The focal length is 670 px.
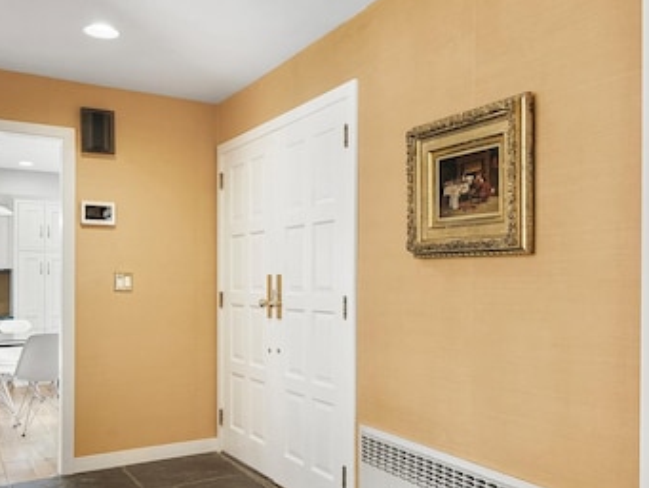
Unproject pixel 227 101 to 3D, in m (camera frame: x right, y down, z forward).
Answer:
(-0.69, -1.02, 5.03)

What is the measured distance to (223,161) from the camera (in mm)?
5034

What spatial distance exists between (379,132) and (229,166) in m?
1.98

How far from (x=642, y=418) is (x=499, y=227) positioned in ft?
2.76

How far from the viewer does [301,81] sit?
3.95 metres

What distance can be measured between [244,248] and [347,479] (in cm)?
187

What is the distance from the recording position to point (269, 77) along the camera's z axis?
4350mm

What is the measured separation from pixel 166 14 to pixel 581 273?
248 centimetres

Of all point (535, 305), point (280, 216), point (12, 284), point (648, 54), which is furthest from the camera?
point (12, 284)

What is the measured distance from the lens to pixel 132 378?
476 cm

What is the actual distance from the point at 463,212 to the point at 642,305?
886 mm

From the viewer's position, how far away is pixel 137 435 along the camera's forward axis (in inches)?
187

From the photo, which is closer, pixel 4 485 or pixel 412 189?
pixel 412 189

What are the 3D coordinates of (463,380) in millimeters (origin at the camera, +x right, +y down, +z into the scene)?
(551, 539, 2585)

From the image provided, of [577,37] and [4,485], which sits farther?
[4,485]

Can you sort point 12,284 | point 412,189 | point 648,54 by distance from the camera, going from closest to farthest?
1. point 648,54
2. point 412,189
3. point 12,284

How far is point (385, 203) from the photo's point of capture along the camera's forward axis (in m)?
3.15

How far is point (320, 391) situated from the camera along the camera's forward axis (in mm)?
3646

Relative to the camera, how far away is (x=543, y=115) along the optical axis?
226cm

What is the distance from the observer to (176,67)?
4.35 metres

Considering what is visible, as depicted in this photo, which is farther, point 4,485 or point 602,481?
point 4,485

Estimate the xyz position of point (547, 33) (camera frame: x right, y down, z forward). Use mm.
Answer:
(756, -710, 2253)

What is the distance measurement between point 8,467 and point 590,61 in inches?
175
